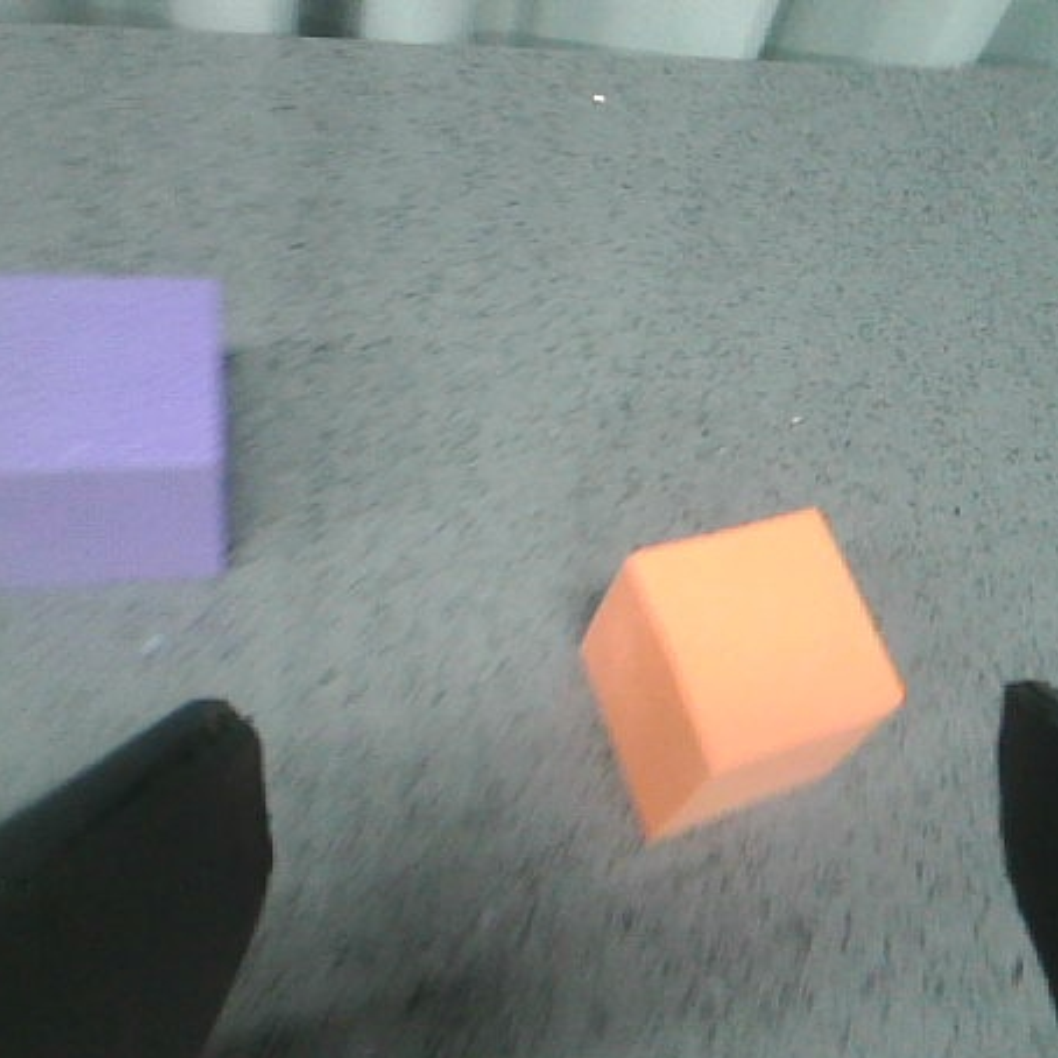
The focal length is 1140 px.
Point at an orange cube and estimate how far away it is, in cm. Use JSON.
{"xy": [737, 662], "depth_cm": 28.8}
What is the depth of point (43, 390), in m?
0.282
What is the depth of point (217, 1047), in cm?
27.1
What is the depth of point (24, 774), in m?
0.291
